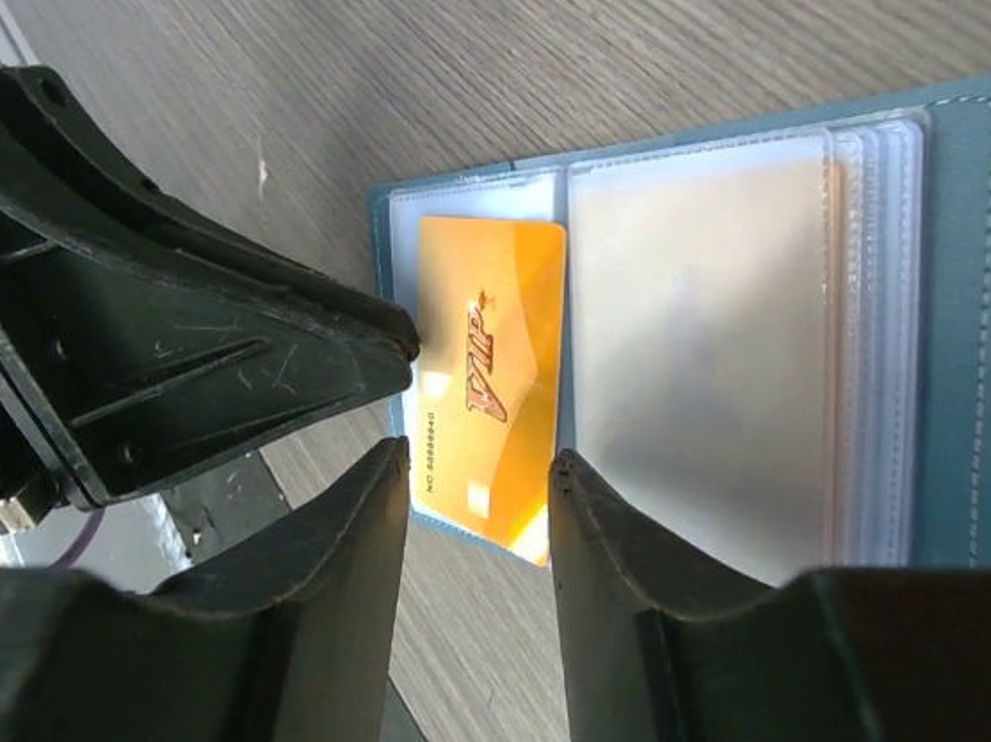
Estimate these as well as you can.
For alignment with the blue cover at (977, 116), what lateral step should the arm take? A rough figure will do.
78 millimeters to the right.
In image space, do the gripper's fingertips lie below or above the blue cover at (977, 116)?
Below.
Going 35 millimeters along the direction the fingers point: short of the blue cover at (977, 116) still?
Nope.
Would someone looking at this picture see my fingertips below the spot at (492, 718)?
Nope.
